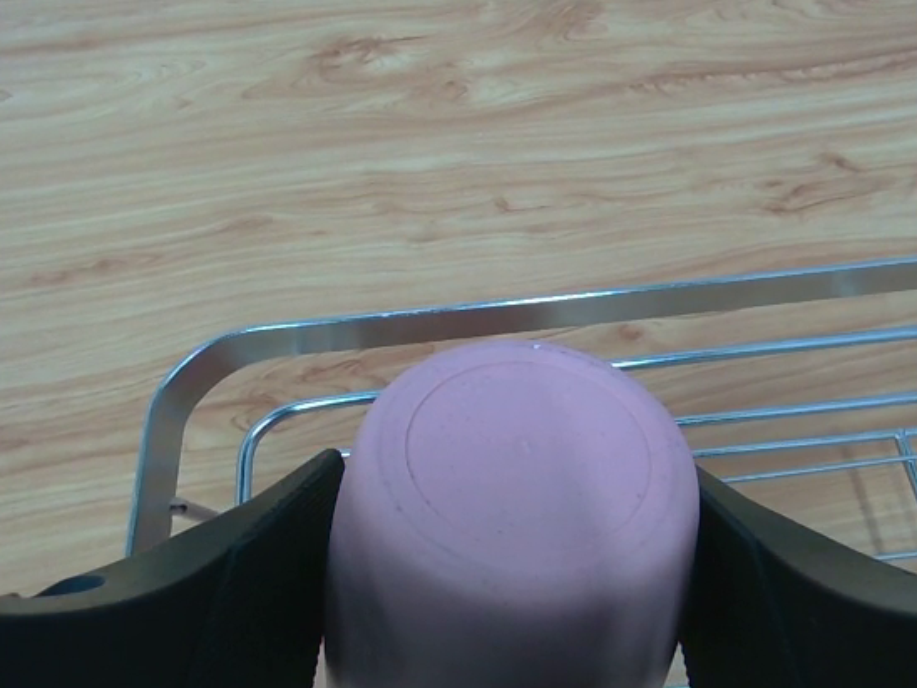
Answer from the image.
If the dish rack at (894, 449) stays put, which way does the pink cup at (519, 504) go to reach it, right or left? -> right
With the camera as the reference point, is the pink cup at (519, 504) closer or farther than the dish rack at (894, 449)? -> closer
